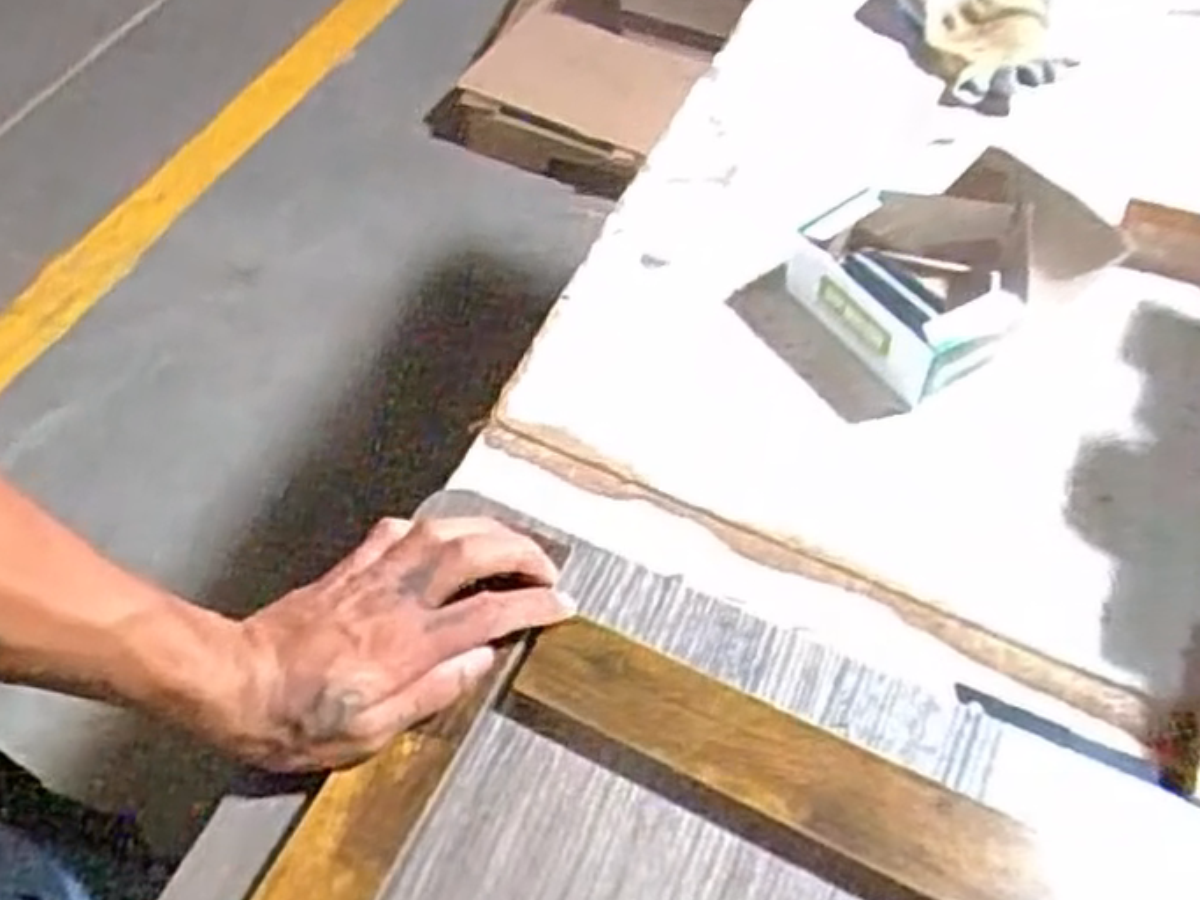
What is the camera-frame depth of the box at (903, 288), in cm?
66.3
